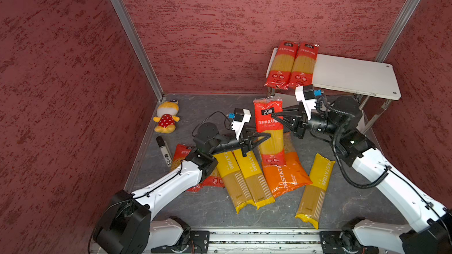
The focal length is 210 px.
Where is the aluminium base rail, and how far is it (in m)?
(239, 251), 0.742 m
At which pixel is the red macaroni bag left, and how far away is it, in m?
(214, 179), 0.870 m
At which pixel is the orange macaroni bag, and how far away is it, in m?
(292, 175), 0.883 m
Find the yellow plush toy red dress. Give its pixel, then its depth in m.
(167, 117), 1.044 m
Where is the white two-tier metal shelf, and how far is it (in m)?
(358, 78), 1.327 m
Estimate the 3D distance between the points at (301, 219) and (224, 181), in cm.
33.4
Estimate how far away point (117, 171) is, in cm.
87.7
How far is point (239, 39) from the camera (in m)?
0.983
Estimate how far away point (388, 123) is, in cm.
101.0
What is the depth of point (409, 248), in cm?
44.6
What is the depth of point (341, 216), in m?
0.821
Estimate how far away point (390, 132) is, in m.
0.998
